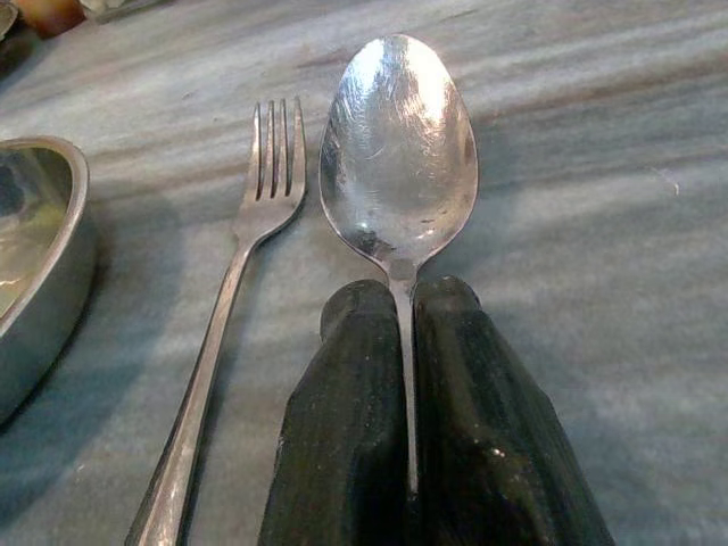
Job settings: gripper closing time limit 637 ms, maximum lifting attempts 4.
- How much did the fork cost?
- Can't tell from the photo.
- Which has the lower depth value, the point at (203, 32) or the point at (25, 321)?
- the point at (25, 321)
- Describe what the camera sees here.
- A dark two-fingered gripper is positioned around the handle of a shiny metal spoon on a grey, streaked surface. A metal fork lies to the left of the spoon, and part of a round metal container shows at the left edge.
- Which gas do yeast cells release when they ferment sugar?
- Carbon dioxide
- Tell me if the point at (206, 355) is farther away than the point at (139, 200). Answer yes or no.
- no
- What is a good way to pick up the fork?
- Grip it by the middle of its handle and lift gently, keeping clear of the tines.
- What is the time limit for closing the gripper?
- 637 ms
- So how far away from us is the spoon near (399, 158) in this picture in cm?
- about 12.6 cm
